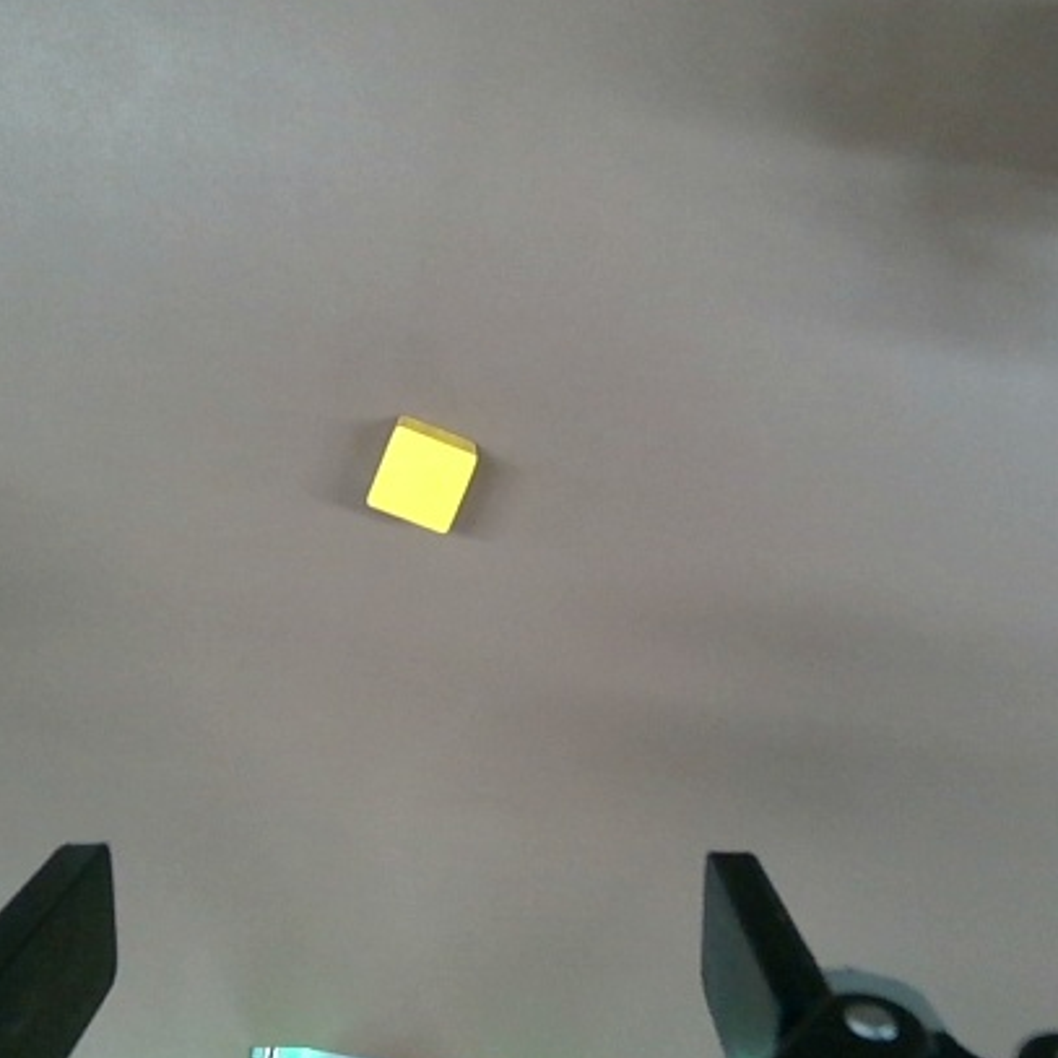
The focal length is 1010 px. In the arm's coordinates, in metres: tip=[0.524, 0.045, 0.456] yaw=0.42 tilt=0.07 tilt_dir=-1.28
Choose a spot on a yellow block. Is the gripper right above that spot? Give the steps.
Yellow block: pixel (422, 479)
Spot straight below the gripper: (464, 482)
Gap right in the picture ≈ -0.024 m
Gap up in the picture ≈ 0.002 m
Picture right, in the arm's axes = (cos(yaw), sin(yaw)) = (cos(0.42), sin(0.42)) = (0.913, 0.408)
Picture up, in the arm's axes = (-sin(yaw), cos(yaw)) = (-0.408, 0.913)
Move = gap right × picture right + gap up × picture up = -0.024 × (0.913, 0.408) + 0.002 × (-0.408, 0.913) = (-0.023, -0.008) m
Goal = tip + move = (0.524, 0.045) + (-0.023, -0.008) = (0.501, 0.037) m
Length of the move = √((-0.023)² + (-0.008)²) = 0.024 m
Lined up (within 0.02 m)? 0.024 ≥ 0.02, so no
